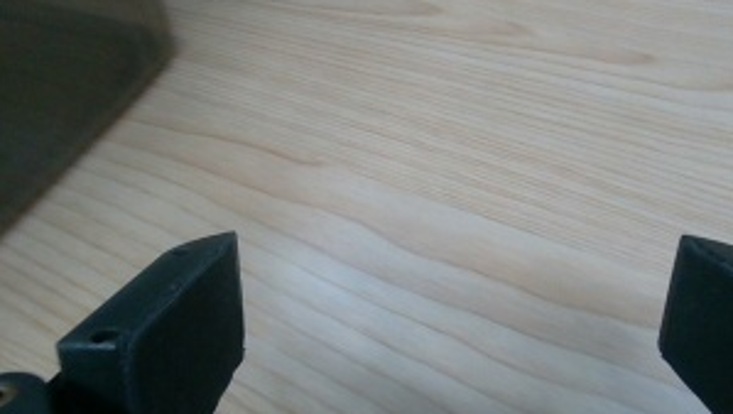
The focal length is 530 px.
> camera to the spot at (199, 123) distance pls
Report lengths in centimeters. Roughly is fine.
19
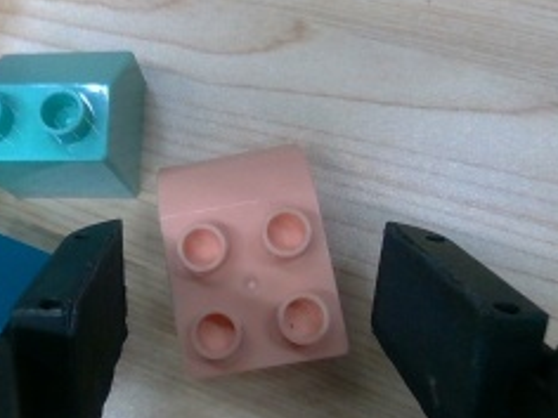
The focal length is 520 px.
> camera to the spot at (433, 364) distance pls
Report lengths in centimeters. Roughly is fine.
8
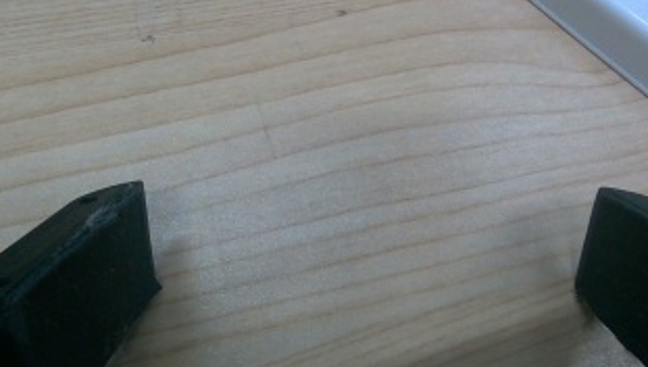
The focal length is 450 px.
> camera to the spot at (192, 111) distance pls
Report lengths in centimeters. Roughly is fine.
12
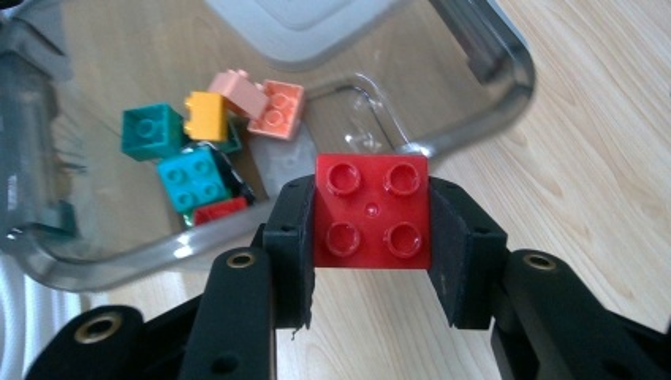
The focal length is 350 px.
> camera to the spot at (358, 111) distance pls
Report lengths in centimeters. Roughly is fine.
30
